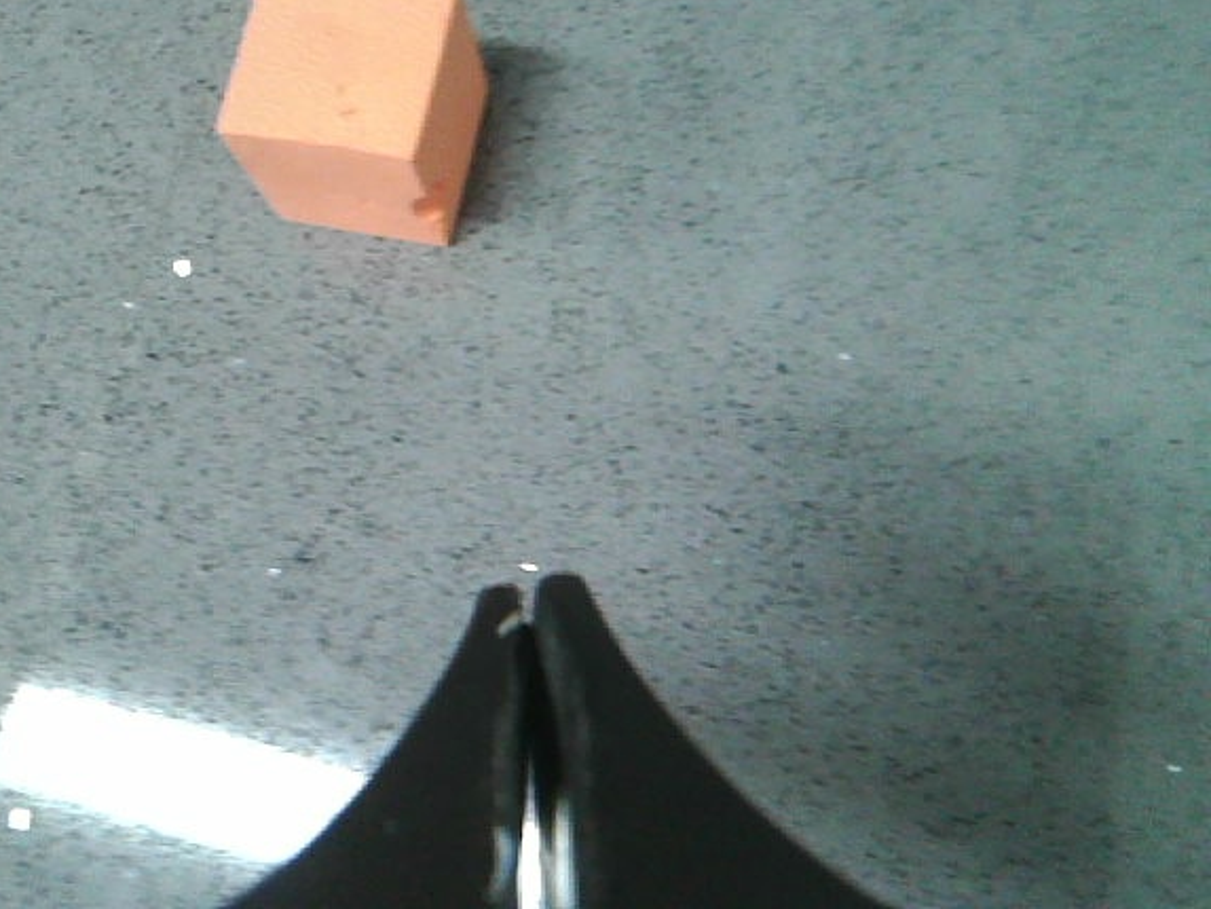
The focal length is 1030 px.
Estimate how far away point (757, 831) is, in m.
0.07
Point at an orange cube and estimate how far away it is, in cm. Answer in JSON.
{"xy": [358, 83], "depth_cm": 28.7}
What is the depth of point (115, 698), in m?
0.31
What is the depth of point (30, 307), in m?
0.35
